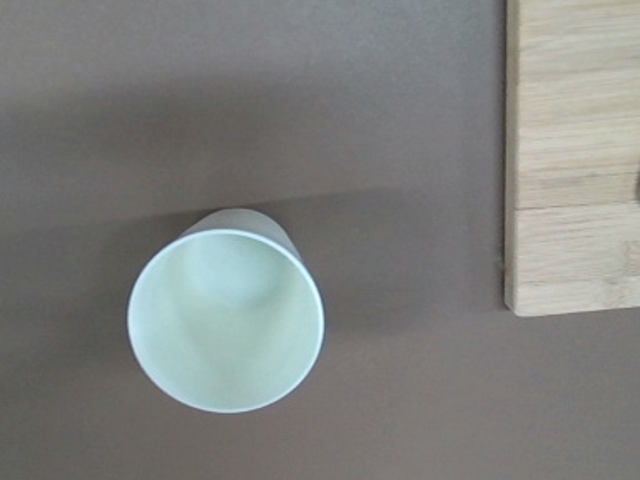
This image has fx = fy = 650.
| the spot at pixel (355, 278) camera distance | 33.0 cm |
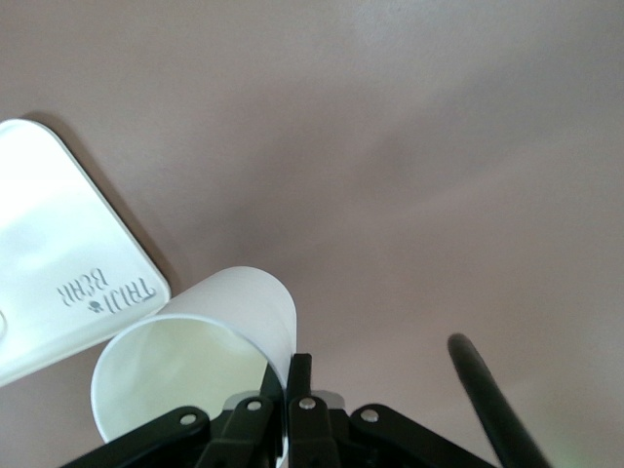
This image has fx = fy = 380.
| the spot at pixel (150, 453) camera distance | 9.5 cm |
